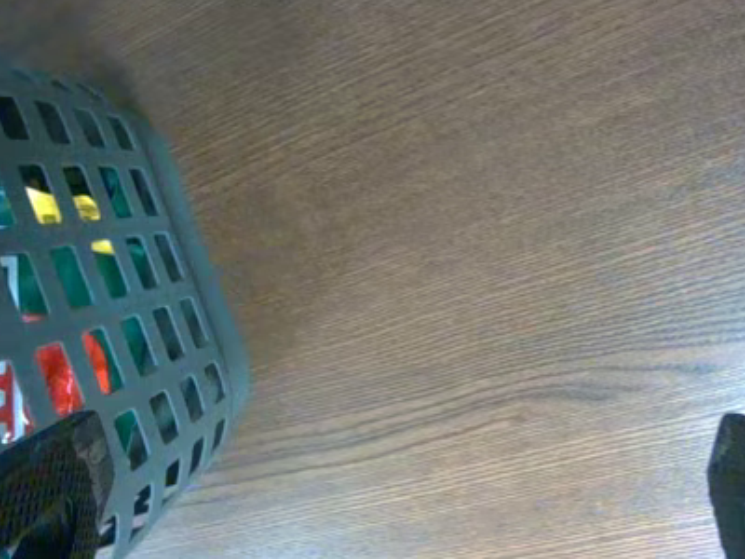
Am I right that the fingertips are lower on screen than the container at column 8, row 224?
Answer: yes
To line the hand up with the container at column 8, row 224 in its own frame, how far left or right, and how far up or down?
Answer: left: 151 mm and down: 23 mm
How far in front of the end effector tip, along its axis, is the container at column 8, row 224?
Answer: 130 mm
